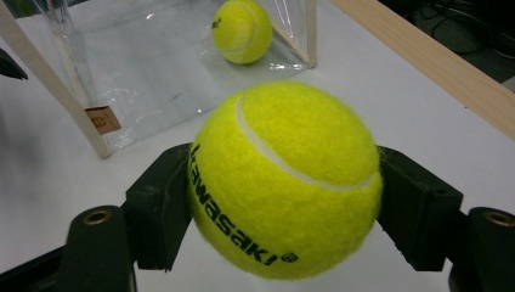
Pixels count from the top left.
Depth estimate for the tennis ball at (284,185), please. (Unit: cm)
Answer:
About 6.7 cm
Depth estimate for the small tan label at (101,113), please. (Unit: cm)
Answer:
About 20.8 cm
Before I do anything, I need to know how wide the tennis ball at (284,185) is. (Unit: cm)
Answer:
About 5.9 cm
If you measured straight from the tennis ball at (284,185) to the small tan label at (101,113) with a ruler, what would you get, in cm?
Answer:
About 19.5 cm
